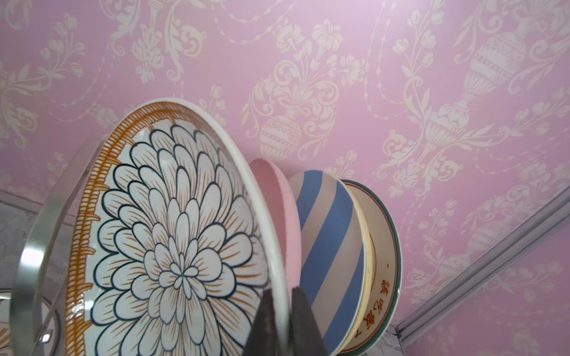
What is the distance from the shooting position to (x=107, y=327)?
174 millimetres

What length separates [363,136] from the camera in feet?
1.591

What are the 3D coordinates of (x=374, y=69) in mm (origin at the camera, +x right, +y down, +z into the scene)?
(158, -179, 423)

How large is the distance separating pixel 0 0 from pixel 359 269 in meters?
0.661

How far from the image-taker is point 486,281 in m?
0.641

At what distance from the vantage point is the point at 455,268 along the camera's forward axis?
2.191ft

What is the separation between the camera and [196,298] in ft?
0.497

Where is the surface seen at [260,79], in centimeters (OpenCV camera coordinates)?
(-4.5, -16.9, 43.5)

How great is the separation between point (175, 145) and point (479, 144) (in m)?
0.566

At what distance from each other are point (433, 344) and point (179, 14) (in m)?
0.976

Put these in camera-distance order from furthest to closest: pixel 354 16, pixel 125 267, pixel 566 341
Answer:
pixel 566 341 → pixel 354 16 → pixel 125 267

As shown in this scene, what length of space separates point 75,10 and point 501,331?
1054 mm

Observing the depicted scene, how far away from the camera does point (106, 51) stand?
0.415 meters

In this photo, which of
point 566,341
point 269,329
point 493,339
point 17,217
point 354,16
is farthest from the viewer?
point 493,339

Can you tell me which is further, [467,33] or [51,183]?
[51,183]

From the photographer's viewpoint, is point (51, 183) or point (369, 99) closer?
point (369, 99)

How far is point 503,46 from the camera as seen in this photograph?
0.398 meters

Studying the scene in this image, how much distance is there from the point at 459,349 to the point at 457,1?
751mm

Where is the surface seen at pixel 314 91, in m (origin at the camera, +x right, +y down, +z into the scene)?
(0.054, -0.150, 0.444)

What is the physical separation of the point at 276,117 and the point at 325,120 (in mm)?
95

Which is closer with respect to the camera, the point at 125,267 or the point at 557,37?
the point at 125,267

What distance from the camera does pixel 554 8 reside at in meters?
0.369

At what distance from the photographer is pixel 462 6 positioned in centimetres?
37.2
